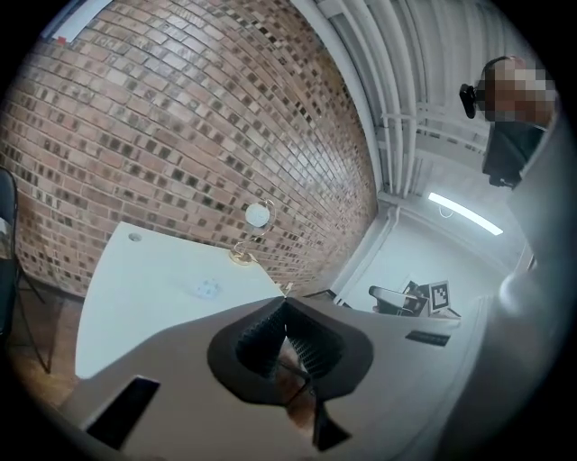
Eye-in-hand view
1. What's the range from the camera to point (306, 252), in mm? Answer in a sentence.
The distance between the lens and point (306, 252) is 1535mm.
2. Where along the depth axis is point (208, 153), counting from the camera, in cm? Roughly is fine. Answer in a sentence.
The estimated depth of point (208, 153) from the camera is 55cm.
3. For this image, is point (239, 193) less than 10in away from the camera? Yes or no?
no
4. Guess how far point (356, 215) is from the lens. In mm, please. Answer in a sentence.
Point (356, 215) has a depth from the camera of 2061mm.
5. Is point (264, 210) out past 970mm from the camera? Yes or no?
no
